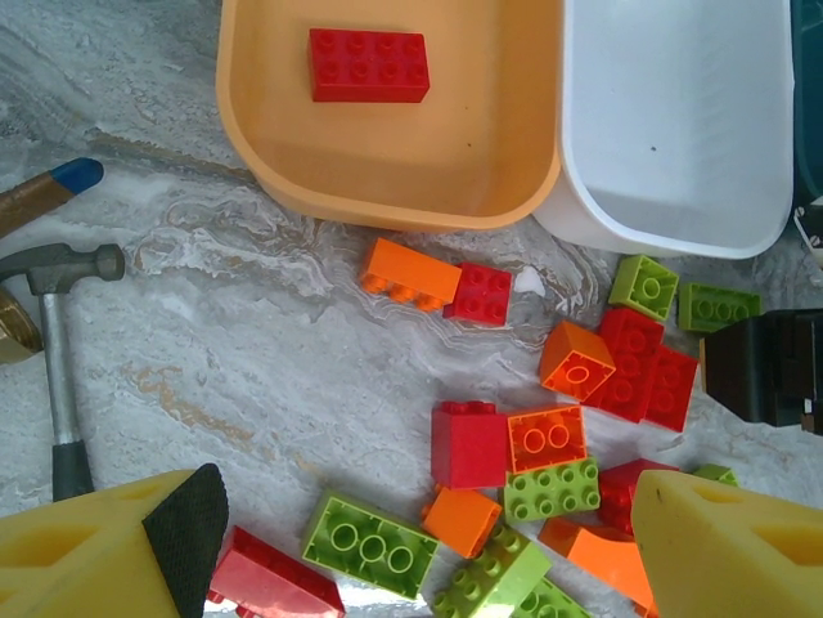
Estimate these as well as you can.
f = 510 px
- Guess the length of the red lego located at <358, 65>.
- It's about 0.063 m long.
